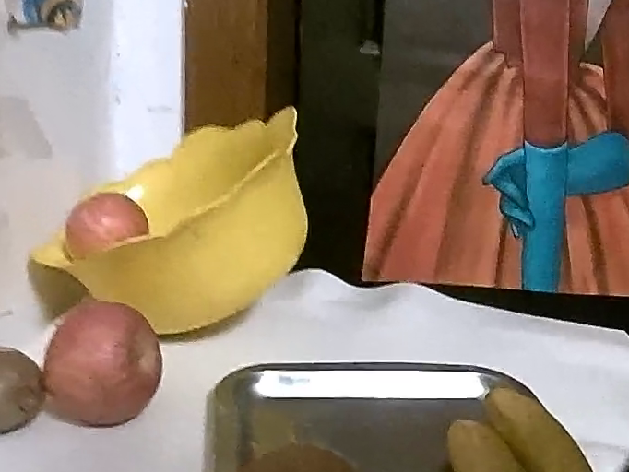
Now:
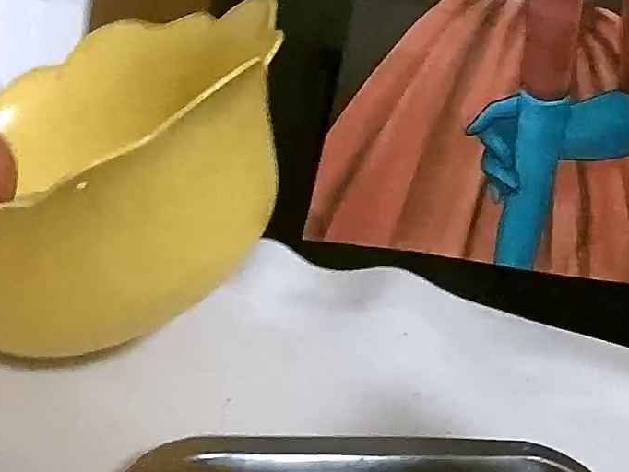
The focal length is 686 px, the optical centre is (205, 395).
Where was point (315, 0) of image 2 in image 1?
[351, 88]
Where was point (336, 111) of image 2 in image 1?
[377, 175]
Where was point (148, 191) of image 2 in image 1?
[225, 226]
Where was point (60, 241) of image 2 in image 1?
[180, 255]
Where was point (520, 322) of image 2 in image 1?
[502, 312]
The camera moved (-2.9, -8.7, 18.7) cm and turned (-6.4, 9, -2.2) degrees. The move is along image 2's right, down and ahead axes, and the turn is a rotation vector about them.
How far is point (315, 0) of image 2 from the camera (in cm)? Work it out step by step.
Same point in image 1: (351, 88)
Lens distortion: too large to triangulate
Estimated depth: about 57.5 cm
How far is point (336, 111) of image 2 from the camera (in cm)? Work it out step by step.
Same point in image 1: (377, 175)
Lens distortion: too large to triangulate
Estimated depth: about 64.5 cm
